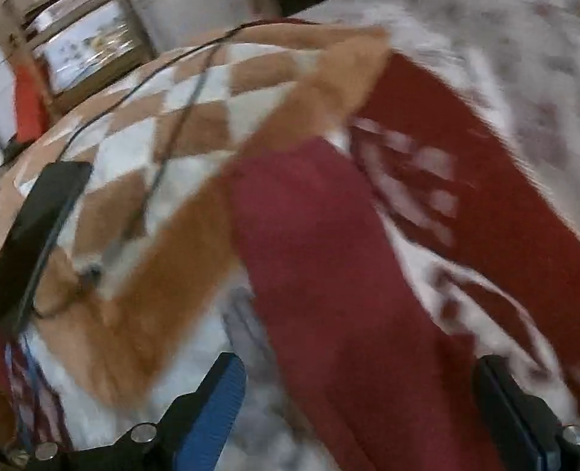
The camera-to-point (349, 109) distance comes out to 28.2 centimeters.
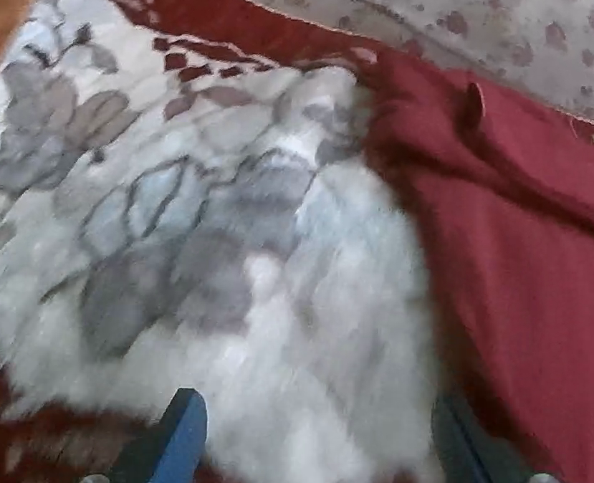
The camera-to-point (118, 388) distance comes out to 15.7 centimeters.
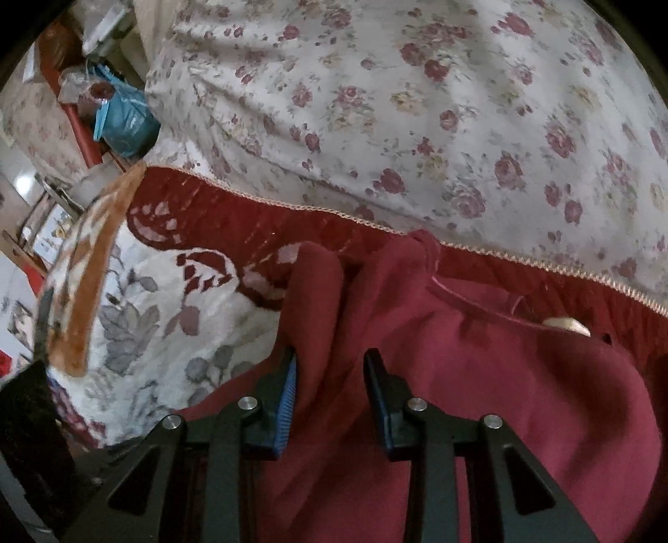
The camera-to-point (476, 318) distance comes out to 15.3 centimeters.
